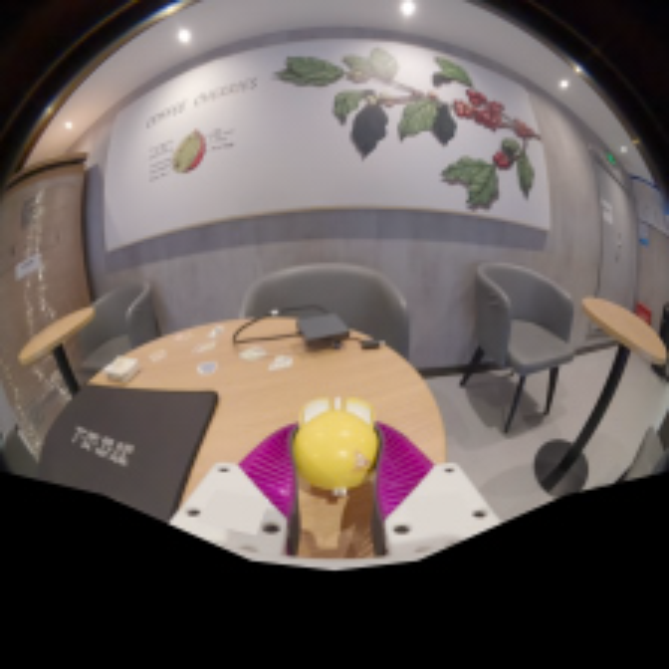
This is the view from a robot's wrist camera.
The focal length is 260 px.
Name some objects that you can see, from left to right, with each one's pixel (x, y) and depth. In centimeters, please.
1. small white box: [123, 368]; 31.7 cm
2. white sticker: [210, 368]; 36.0 cm
3. white sticker: [255, 353]; 40.3 cm
4. round wooden table: [261, 386]; 32.3 cm
5. white sticker: [279, 362]; 37.7 cm
6. gray chair: [365, 300]; 115.0 cm
7. gray chair: [524, 321]; 139.5 cm

